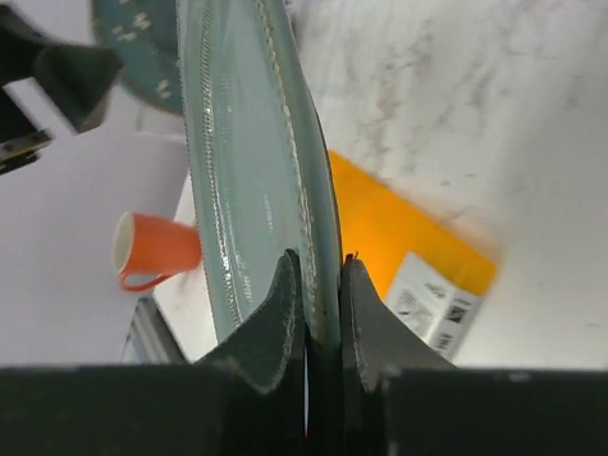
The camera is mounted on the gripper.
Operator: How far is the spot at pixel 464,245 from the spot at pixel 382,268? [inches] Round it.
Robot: 3 inches.
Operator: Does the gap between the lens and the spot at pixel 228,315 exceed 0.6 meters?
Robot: No.
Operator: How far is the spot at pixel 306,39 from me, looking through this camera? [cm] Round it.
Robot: 57 centimeters.
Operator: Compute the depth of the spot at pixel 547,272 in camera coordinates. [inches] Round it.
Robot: 12 inches.
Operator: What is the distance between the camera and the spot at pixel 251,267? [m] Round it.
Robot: 0.23 meters.
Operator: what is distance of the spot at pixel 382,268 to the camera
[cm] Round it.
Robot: 41 centimeters.
